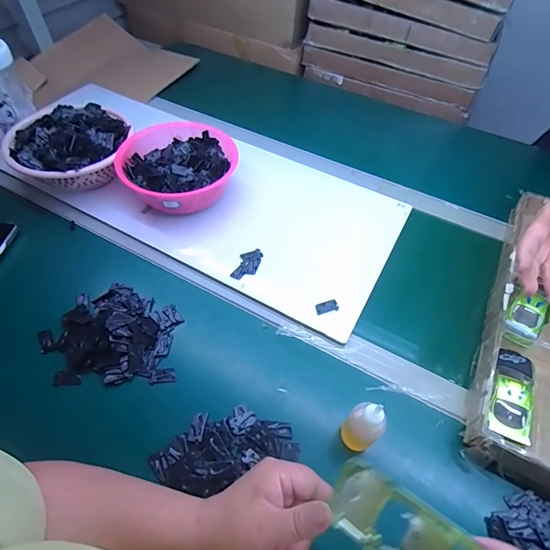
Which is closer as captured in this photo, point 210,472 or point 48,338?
point 210,472

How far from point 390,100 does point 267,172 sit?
52.7cm

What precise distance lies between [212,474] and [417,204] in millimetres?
560

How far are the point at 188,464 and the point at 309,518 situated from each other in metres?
0.174

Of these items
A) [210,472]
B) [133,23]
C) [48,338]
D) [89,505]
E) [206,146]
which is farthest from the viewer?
[133,23]

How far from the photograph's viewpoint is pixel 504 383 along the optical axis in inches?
17.32

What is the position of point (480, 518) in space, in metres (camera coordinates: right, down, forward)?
(0.218, 0.258, 0.386)

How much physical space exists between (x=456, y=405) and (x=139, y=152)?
61.2 cm

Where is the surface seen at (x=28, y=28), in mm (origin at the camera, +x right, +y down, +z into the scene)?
(-548, -549, 803)

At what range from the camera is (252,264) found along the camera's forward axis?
559mm

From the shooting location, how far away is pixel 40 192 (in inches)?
24.75

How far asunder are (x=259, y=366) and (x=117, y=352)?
0.181m

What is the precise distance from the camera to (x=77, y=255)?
1.876 feet

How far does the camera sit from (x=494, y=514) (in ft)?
1.268

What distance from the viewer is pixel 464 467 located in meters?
0.419

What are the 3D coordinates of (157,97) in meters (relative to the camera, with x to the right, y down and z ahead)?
(-0.262, -0.397, 0.807)

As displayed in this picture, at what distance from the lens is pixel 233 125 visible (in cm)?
94.2

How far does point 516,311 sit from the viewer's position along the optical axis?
51.5 centimetres

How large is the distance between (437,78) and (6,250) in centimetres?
96.1

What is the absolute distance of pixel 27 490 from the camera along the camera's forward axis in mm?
290

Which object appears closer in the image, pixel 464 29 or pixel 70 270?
pixel 70 270

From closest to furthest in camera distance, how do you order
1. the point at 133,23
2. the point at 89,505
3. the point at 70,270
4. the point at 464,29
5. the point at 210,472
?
the point at 89,505, the point at 210,472, the point at 70,270, the point at 464,29, the point at 133,23
